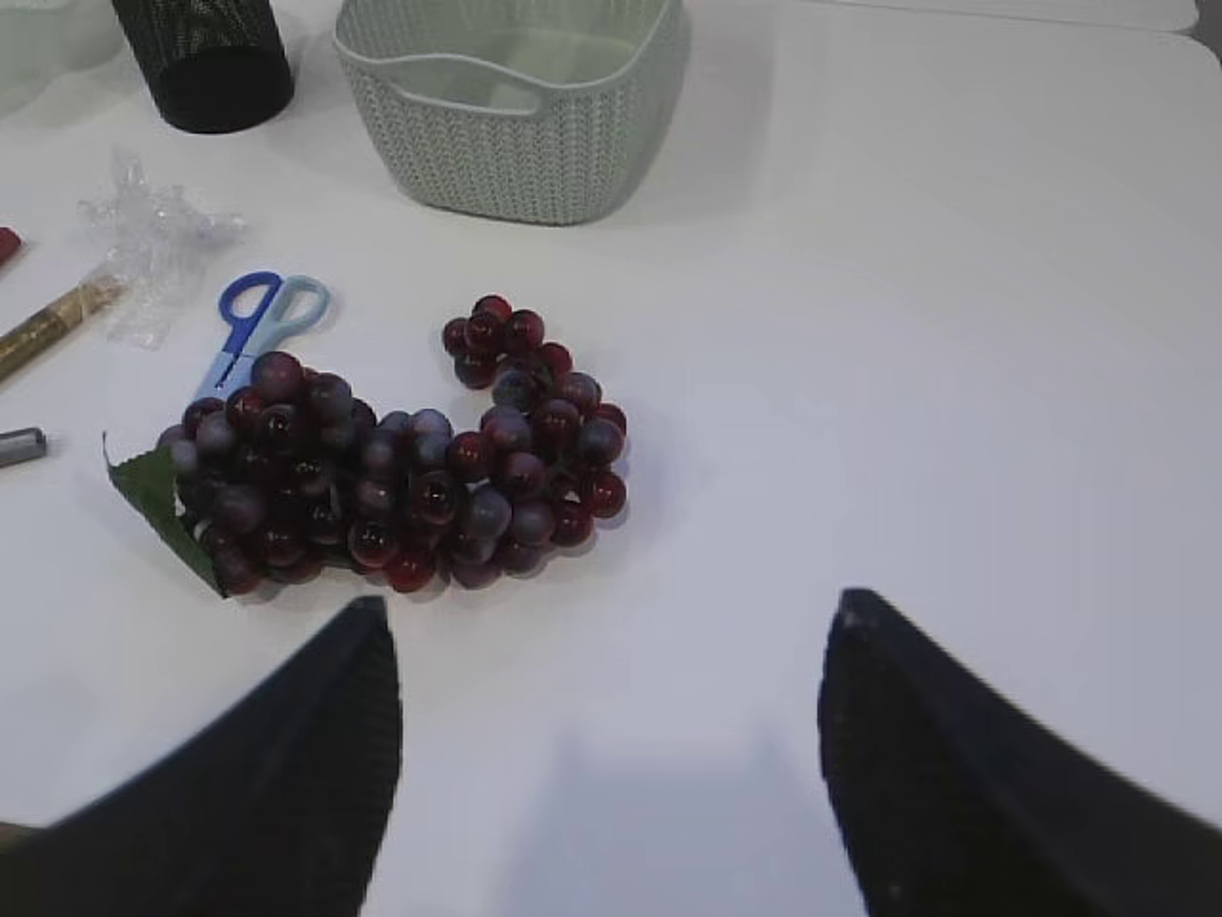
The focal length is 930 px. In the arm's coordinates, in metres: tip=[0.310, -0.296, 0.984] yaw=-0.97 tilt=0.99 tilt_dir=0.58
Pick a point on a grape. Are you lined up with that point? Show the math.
Grape: at (277, 377)
Spot straight below the gripper: (578, 860)
Offset right in the image ≈ -0.107 m
Offset up in the image ≈ 0.151 m
Image right, in the arm's axes = (cos(yaw), sin(yaw)) = (cos(-0.97), sin(-0.97)) = (0.565, -0.825)
Image up, in the arm's axes = (-sin(yaw), cos(yaw)) = (0.825, 0.565)
Move = offset right × image right + offset up × image up = -0.107 × (0.565, -0.825) + 0.151 × (0.825, 0.565) = (0.064, 0.174) m
Target = tip + move = (0.310, -0.296) + (0.064, 0.174) = (0.374, -0.122) m
Distance to move = √(0.064² + 0.174²) = 0.185 m
Lined up (within 0.02 m)? 0.185 ≥ 0.02, so no
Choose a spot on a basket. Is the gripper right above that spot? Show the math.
Basket: at (506, 109)
Spot straight below the gripper: (578, 860)
Offset right in the image ≈ -0.033 m
Offset up in the image ≈ 0.310 m
Image right, in the arm's axes = (cos(yaw), sin(yaw)) = (cos(-0.97), sin(-0.97)) = (0.565, -0.825)
Image up, in the arm's axes = (-sin(yaw), cos(yaw)) = (0.825, 0.565)
Move = offset right × image right + offset up × image up = -0.033 × (0.565, -0.825) + 0.310 × (0.825, 0.565) = (0.237, 0.202) m
Target = tip + move = (0.310, -0.296) + (0.237, 0.202) = (0.547, -0.094) m
Distance to move = √(0.237² + 0.202²) = 0.311 m
Lined up (within 0.02 m)? 0.311 ≥ 0.02, so no
